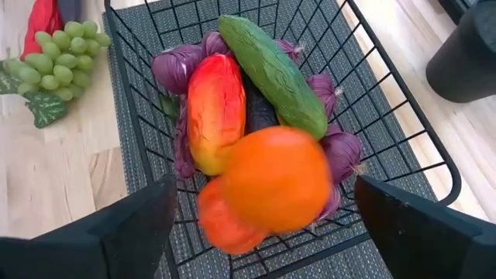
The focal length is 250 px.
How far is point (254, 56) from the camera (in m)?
0.232
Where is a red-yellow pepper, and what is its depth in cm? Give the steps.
Position in the image: (213, 108)
Edge pixels: (216, 54), (216, 174)
Size in the image = 174 − 54 = 120 px
Actual size ≈ 12.0 cm
Distance = focal length × actual size ÷ size in the image = 250 × 12.0 ÷ 120 = 25.0 cm
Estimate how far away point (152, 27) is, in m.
0.371
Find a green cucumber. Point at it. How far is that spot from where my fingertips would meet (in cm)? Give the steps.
Where the fingertips would meet: at (270, 184), depth ≈ 10.9 cm
Green cucumber: at (270, 66), depth ≈ 22.3 cm
Ahead = object depth − fingertip depth = 22.3 − 10.9 = 11.4 cm
Right of the fingertips ≈ 1.1 cm
Down from the fingertips ≈ -8.5 cm
Distance = √(ahead² + right² + down²) = √(11.4² + 1.1² + (-8.5)²) = 14.3 cm
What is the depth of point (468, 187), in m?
0.319
